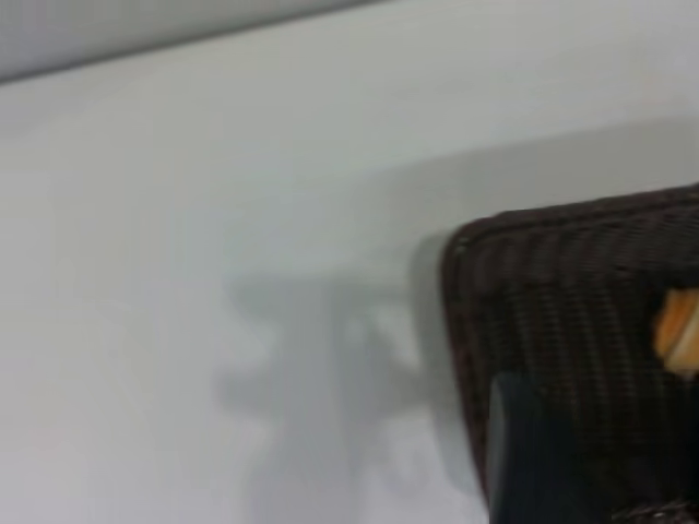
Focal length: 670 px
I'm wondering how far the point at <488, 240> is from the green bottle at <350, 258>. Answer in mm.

I can't see the green bottle here.

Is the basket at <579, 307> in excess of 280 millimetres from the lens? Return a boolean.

true

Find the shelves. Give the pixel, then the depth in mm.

I can't see the shelves here.

